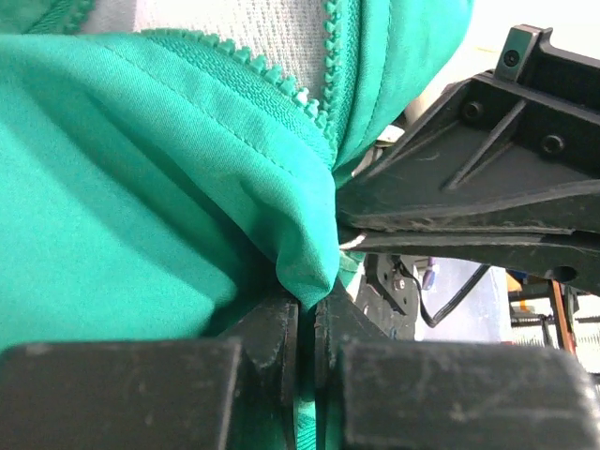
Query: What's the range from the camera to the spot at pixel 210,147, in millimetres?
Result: around 91 mm
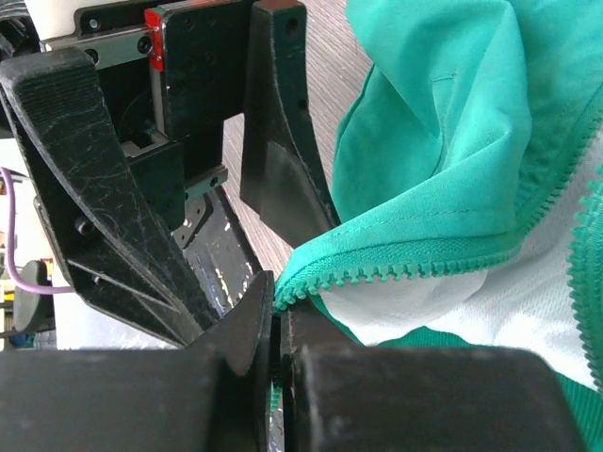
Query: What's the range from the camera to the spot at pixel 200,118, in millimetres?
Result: around 164 mm
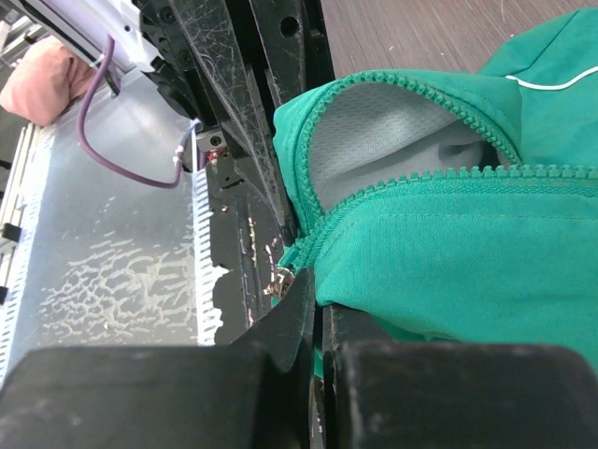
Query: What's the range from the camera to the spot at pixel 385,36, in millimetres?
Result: around 507 mm
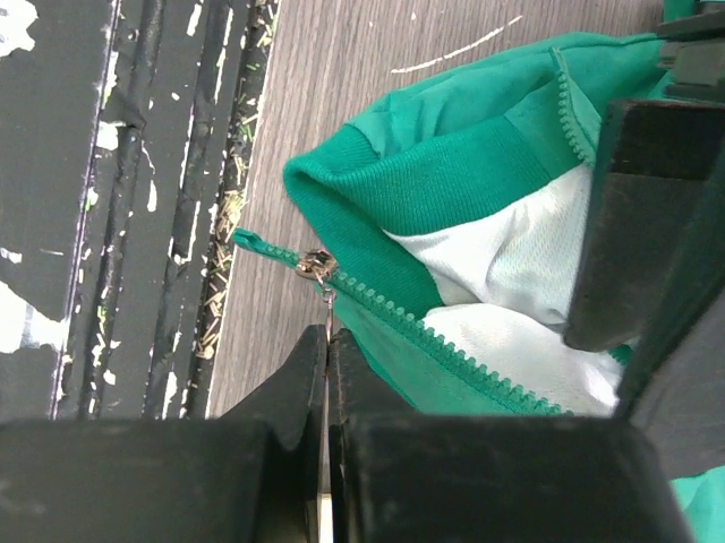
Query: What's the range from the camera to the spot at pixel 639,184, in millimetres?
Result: around 142 mm
